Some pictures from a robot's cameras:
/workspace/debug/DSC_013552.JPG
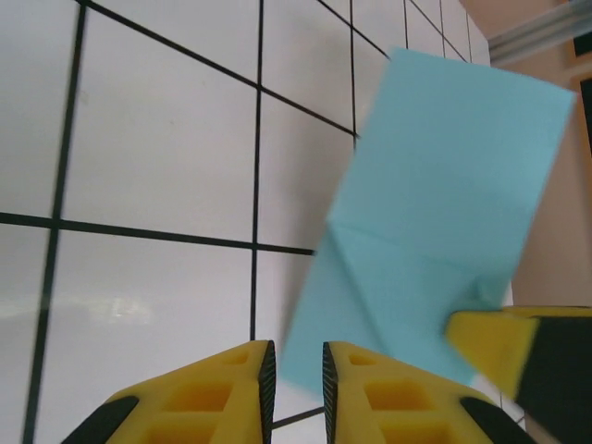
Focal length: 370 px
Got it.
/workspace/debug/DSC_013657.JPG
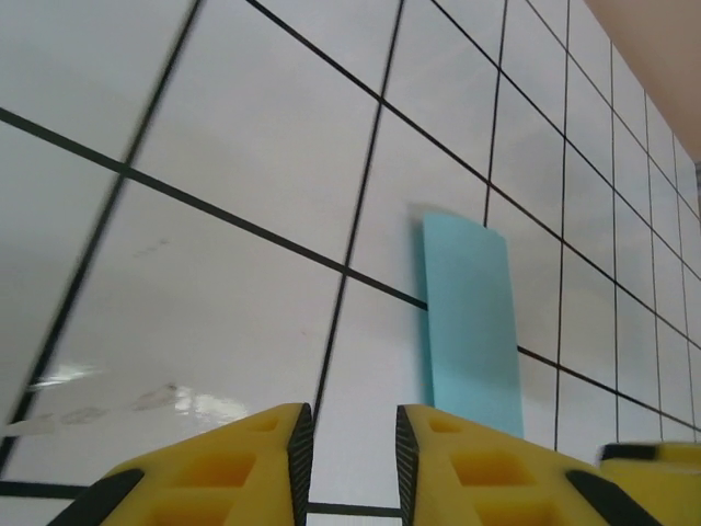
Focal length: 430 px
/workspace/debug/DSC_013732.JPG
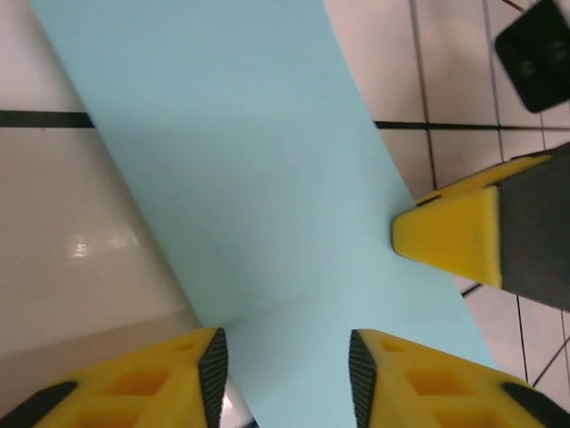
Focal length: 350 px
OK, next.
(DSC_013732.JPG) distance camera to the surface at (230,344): 11 cm.
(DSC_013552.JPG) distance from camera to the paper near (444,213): 18 cm.
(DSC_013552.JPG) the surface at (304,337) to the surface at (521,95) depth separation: 4 cm.
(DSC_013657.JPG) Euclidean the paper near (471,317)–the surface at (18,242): 22 cm.
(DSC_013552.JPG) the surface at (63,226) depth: 14 cm.
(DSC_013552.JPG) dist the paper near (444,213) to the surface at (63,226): 17 cm.
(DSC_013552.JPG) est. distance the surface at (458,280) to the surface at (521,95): 9 cm.
